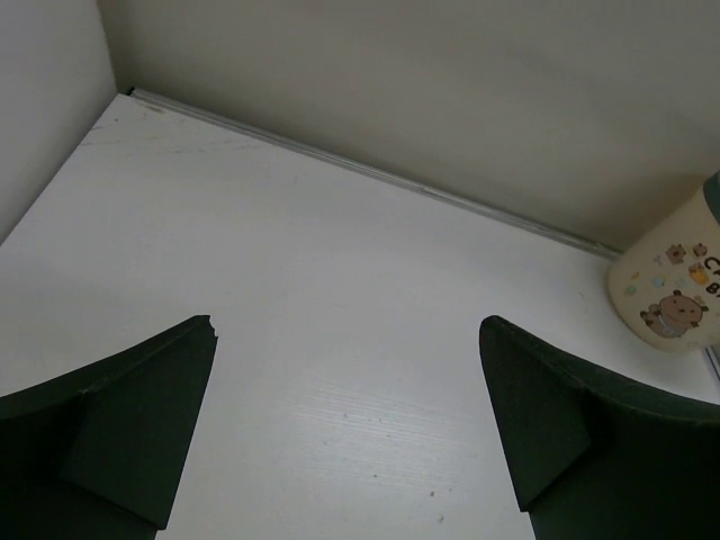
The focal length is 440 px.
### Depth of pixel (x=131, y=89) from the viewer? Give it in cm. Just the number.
72.0

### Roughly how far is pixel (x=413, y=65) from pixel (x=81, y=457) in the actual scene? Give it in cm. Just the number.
69.2

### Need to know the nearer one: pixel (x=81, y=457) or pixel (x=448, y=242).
pixel (x=81, y=457)

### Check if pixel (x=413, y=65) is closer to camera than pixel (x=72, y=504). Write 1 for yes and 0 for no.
0

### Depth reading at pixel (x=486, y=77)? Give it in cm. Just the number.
66.6

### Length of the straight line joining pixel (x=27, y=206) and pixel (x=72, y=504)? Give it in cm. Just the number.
59.3

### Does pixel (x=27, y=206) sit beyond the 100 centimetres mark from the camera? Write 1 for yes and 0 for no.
0

